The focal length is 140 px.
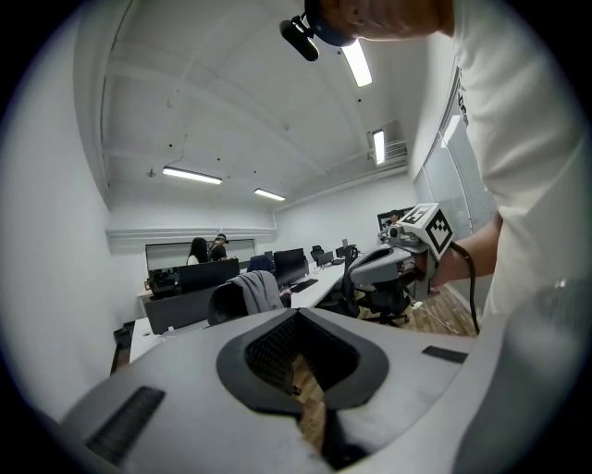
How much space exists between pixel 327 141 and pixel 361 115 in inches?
41.92

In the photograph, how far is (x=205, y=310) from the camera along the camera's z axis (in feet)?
3.243

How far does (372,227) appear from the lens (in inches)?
170.97

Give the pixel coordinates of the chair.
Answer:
(242,295)

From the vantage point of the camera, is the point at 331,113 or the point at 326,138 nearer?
the point at 331,113

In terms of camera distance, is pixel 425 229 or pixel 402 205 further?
pixel 402 205

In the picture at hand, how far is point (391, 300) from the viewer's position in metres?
1.306

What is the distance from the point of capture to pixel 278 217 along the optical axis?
6187mm

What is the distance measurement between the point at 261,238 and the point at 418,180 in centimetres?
583.4

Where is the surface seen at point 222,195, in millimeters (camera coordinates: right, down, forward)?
(-2540, -1427, 4363)

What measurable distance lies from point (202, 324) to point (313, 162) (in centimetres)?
436.6

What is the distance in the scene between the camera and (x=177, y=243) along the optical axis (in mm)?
3435

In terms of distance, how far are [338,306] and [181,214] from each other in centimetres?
439.4

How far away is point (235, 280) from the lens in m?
0.543

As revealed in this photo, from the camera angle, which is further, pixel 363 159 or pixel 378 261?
pixel 363 159

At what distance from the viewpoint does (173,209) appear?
310.5 cm

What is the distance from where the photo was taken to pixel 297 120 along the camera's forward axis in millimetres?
2474

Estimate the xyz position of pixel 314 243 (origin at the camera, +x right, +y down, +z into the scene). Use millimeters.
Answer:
(678, 221, 5382)
